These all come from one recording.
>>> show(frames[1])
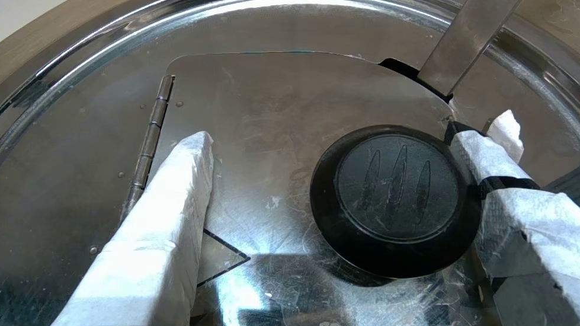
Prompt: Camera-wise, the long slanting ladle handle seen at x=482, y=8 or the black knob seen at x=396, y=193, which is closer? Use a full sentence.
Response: The nearer to the camera, of the long slanting ladle handle seen at x=482, y=8 and the black knob seen at x=396, y=193, is the black knob.

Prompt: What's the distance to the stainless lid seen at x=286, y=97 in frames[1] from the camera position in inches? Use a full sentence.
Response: The z-distance from the camera to the stainless lid seen at x=286, y=97 in frames[1] is 5.3 inches.

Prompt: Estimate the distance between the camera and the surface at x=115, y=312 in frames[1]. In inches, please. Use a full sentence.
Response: The surface at x=115, y=312 in frames[1] sits 2.7 inches from the camera.

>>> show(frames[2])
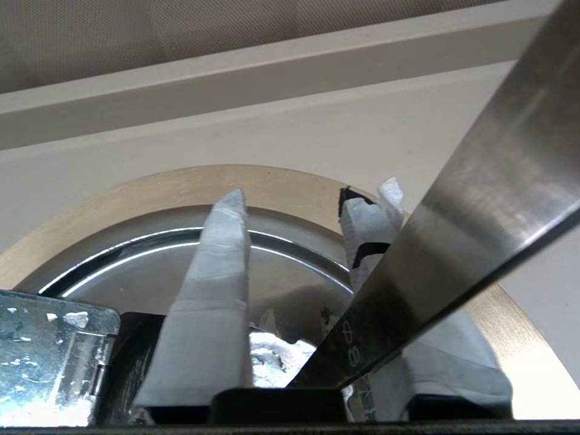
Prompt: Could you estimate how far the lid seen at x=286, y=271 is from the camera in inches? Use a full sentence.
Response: The distance from the camera to the lid seen at x=286, y=271 is 7.1 inches.

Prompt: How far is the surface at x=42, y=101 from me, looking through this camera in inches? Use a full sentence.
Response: Looking through the camera, the surface at x=42, y=101 is about 7.4 inches away.

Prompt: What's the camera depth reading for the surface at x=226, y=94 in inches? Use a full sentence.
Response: Seen from the camera, the surface at x=226, y=94 lies at a depth of 8.1 inches.

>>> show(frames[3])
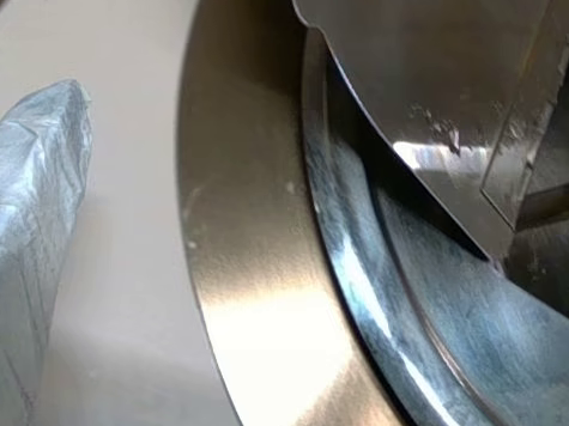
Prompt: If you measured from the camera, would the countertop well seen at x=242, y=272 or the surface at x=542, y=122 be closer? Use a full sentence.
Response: Of the surface at x=542, y=122 and the countertop well seen at x=242, y=272, the one nearer the lens is the countertop well seen at x=242, y=272.

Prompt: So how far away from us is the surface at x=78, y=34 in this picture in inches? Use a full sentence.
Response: From the lens, the surface at x=78, y=34 is about 7.3 inches away.

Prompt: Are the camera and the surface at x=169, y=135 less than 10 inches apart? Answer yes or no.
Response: Yes.

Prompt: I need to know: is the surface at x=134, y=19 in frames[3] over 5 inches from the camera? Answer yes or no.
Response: Yes.

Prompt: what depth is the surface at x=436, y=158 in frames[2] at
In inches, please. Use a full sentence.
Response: The surface at x=436, y=158 in frames[2] lies at roughly 7.9 inches from the camera.

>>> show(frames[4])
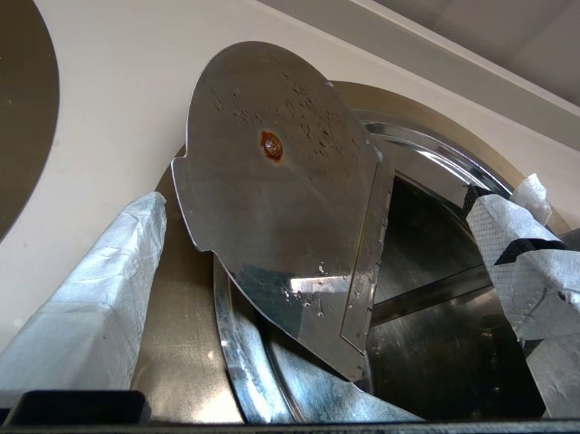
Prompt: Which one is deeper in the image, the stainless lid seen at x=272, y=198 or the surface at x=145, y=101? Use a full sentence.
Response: Given the surface at x=145, y=101 and the stainless lid seen at x=272, y=198, the farther one from the lens is the surface at x=145, y=101.

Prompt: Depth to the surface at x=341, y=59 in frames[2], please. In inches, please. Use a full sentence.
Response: The estimated depth of the surface at x=341, y=59 in frames[2] from the camera is 7.8 inches.

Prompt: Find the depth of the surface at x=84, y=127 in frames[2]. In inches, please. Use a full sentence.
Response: The surface at x=84, y=127 in frames[2] has a depth from the camera of 8.1 inches.

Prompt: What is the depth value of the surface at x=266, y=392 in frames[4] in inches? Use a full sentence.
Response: From the lens, the surface at x=266, y=392 in frames[4] is about 5.6 inches away.

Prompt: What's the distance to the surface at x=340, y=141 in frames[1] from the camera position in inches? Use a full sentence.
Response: The picture puts the surface at x=340, y=141 in frames[1] at a depth of 4.1 inches.

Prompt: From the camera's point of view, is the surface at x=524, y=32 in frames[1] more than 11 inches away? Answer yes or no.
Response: No.

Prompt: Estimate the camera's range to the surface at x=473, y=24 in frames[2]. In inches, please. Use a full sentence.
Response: The surface at x=473, y=24 in frames[2] appears at a camera distance of 7.6 inches.

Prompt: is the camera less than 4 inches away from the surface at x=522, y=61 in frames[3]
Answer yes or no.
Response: No.

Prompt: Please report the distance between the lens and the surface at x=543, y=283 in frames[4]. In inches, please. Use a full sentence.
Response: Relative to the camera, the surface at x=543, y=283 in frames[4] sits at a depth of 3.4 inches.

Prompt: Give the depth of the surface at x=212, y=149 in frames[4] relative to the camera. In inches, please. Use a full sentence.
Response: The distance between the camera and the surface at x=212, y=149 in frames[4] comes out to 5.4 inches.

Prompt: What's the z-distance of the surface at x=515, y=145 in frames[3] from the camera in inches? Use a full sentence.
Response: The camera sees the surface at x=515, y=145 in frames[3] at a depth of 8.5 inches.

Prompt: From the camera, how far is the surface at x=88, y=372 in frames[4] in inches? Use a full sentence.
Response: The z-distance from the camera to the surface at x=88, y=372 in frames[4] is 2.7 inches.

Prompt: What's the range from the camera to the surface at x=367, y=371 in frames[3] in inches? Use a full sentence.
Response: The surface at x=367, y=371 in frames[3] is at a depth of 7.3 inches.

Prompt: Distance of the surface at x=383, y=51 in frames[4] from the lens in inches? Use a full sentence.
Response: The depth of the surface at x=383, y=51 in frames[4] is 11.0 inches.

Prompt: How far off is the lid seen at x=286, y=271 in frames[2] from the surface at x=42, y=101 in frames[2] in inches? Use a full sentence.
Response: A string stretched from the surface at x=42, y=101 in frames[2] to the lid seen at x=286, y=271 in frames[2] would measure 5.9 inches.

